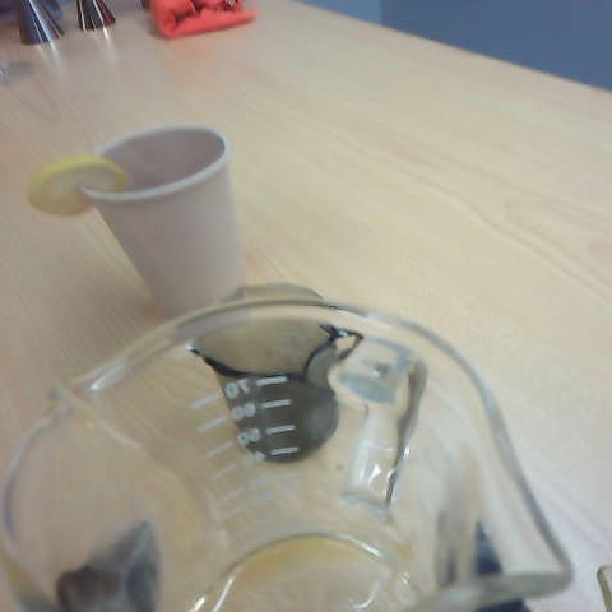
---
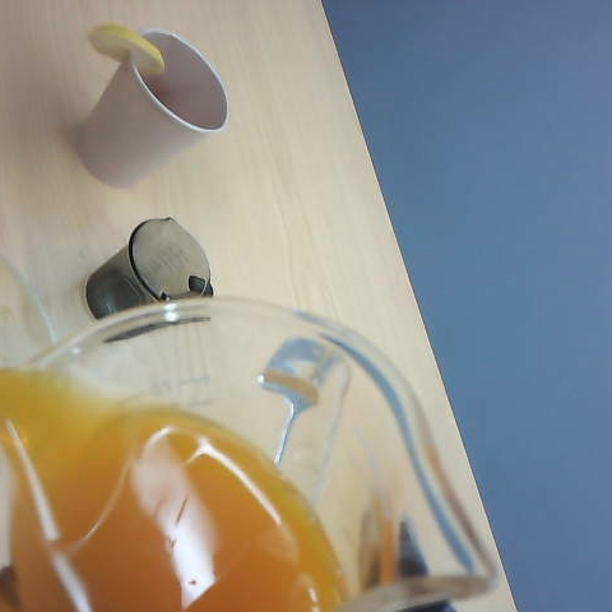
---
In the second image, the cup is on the left.
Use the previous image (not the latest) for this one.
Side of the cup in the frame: left.
